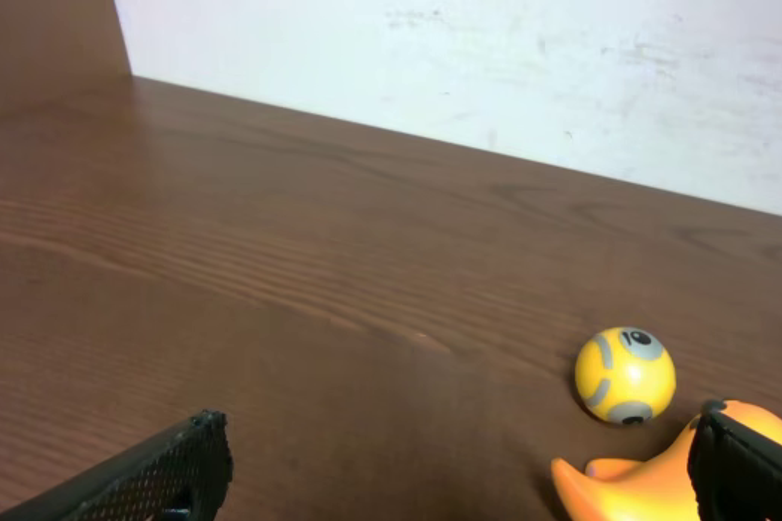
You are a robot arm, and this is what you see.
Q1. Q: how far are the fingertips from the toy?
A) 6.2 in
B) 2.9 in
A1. A

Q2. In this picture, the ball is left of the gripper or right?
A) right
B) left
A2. A

